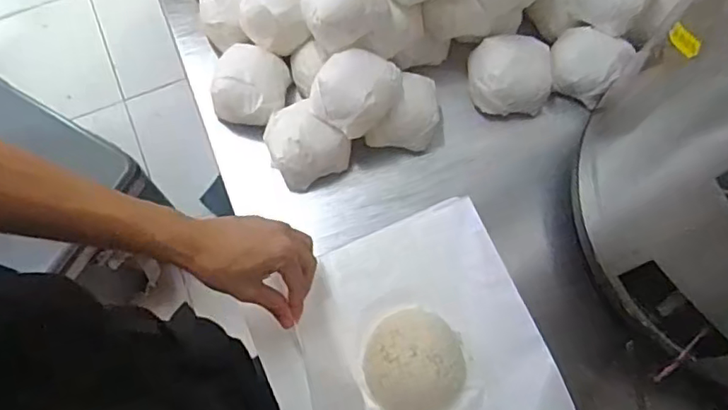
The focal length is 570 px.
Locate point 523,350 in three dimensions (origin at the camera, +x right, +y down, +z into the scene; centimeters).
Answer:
(15.0, 13.7, 53.4)

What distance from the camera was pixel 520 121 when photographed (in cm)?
63.4

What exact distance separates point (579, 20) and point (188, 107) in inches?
49.80

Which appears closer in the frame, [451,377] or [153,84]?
[451,377]

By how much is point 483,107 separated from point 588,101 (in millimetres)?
114

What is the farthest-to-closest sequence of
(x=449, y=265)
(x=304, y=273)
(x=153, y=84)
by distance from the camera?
(x=153, y=84) > (x=449, y=265) > (x=304, y=273)

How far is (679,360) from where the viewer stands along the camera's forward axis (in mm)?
489

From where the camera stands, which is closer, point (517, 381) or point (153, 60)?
point (517, 381)

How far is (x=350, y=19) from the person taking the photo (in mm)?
541

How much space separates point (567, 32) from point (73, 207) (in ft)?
1.734

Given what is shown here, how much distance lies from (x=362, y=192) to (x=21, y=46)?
5.258ft

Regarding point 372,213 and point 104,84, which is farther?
point 104,84

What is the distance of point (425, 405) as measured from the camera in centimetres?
52.9

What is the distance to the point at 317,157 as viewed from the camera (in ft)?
1.891

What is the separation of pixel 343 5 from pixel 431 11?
0.098 m

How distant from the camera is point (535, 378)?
20.63 inches

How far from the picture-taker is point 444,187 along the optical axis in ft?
2.017

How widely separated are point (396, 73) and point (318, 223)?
173 millimetres

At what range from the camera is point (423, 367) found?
50.1 centimetres

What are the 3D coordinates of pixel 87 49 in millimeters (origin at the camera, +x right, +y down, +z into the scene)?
(-805, -452, 1652)

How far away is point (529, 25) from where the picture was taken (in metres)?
0.644

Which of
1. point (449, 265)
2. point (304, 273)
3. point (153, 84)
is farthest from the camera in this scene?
point (153, 84)

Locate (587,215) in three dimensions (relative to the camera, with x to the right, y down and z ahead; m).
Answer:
(0.219, 0.010, 0.555)
